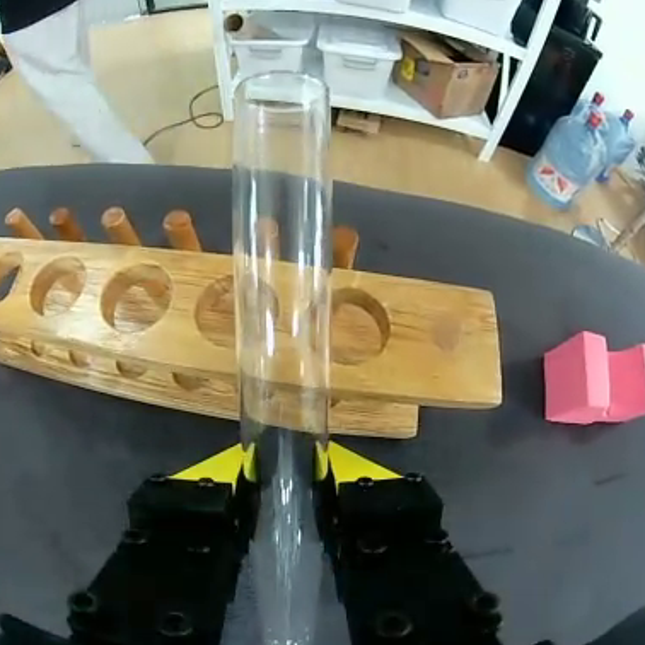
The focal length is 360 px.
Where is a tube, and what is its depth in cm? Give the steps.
Position in the image: (282, 106)
Edge pixels: (239, 373), (328, 373)
Apparent size = 328 - 239 = 89 px
Physical size: about 2.1 cm
Distance from the camera = focal length * physical size / apparent size = 360 * 2.1 / 89 = 8.5 cm
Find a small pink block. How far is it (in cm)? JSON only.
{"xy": [579, 371], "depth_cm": 14.4}
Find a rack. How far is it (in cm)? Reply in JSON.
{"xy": [483, 130], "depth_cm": 121.8}
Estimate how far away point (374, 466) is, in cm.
8.9
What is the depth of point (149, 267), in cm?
10.1
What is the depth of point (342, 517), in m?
0.069
